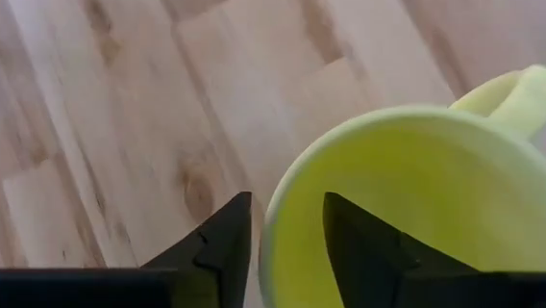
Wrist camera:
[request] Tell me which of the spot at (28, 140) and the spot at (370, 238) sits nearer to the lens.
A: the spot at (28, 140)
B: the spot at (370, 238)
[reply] B
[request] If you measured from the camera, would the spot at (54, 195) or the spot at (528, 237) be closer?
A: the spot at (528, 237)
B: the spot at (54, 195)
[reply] A
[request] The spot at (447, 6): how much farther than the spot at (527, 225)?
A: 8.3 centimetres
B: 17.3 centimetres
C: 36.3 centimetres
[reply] A
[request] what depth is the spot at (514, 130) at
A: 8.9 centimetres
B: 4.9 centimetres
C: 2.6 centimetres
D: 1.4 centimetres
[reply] A
